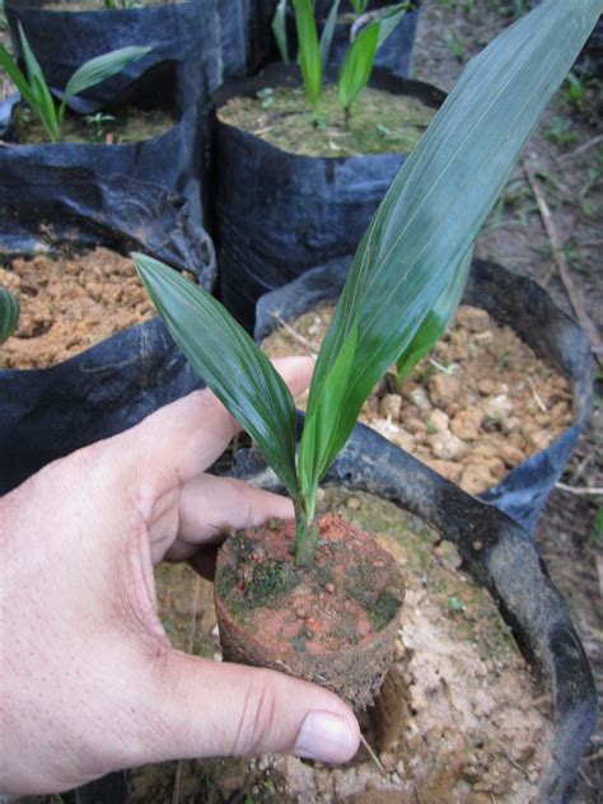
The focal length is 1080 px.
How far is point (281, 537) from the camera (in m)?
0.45
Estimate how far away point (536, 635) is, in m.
0.47
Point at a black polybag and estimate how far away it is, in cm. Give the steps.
Position in the image: (504, 311)
Edge pixels: (318, 267), (585, 422)
Size in pixels = sqrt((585 - 318)^2 + (422 - 267)^2) = 309 px
Physical size: about 18.0 cm
Depth = focal length * physical size / size in pixels = 1080 * 18.0 / 309 = 62.9 cm
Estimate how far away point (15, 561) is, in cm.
40.2
